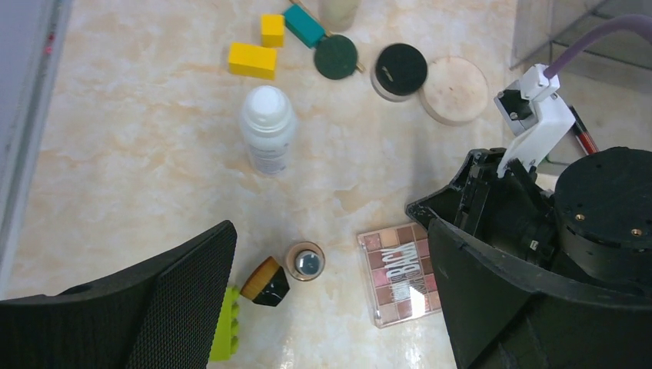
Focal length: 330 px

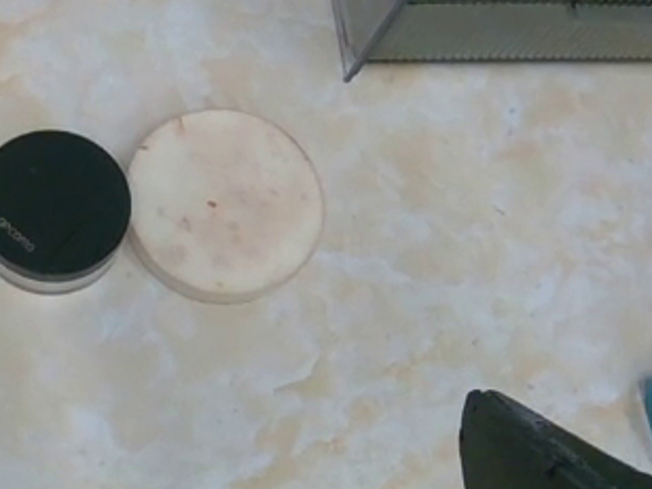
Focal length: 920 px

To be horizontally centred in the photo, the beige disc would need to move right.
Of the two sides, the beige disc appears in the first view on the right.
